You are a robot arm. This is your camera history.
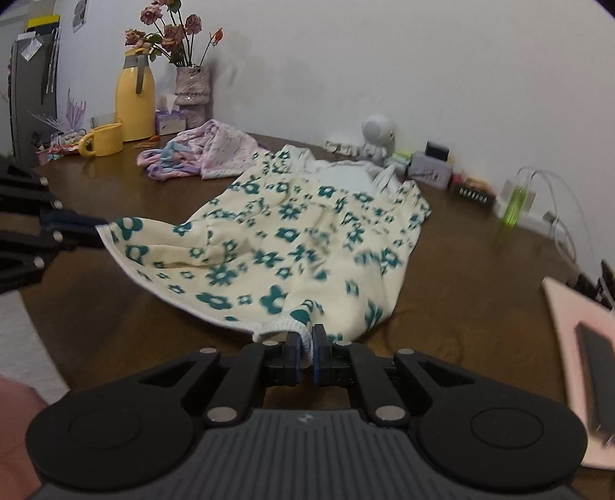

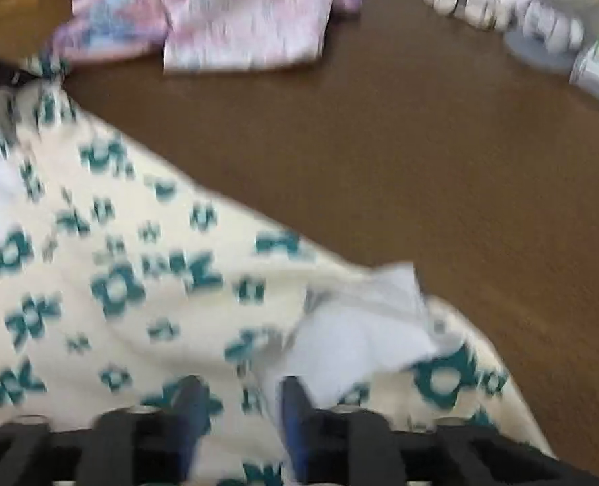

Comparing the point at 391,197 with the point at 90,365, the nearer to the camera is the point at 90,365.
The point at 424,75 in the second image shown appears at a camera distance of 39.0 centimeters.
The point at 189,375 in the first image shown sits 7.0 centimeters from the camera.
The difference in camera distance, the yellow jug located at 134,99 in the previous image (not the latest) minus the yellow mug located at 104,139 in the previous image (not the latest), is 9.1 centimeters.
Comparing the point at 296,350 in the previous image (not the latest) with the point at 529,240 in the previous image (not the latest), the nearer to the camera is the point at 296,350 in the previous image (not the latest).
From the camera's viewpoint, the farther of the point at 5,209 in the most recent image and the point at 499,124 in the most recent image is the point at 499,124 in the most recent image.
